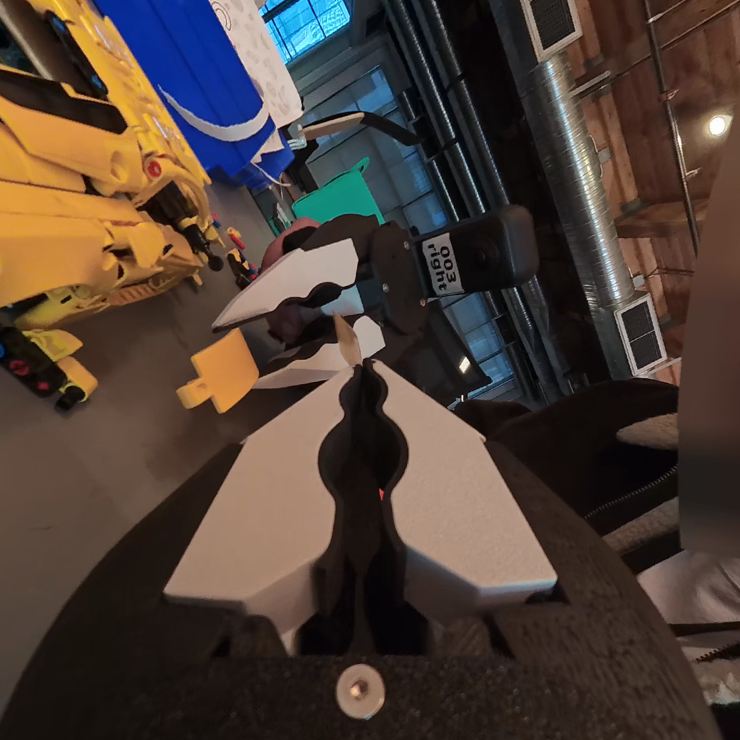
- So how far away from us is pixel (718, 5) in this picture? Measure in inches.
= 91
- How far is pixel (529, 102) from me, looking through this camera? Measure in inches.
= 137
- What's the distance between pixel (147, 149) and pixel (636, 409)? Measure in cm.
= 44
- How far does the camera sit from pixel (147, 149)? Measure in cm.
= 15
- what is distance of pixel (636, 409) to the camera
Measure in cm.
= 40
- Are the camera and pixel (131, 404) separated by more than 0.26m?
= no
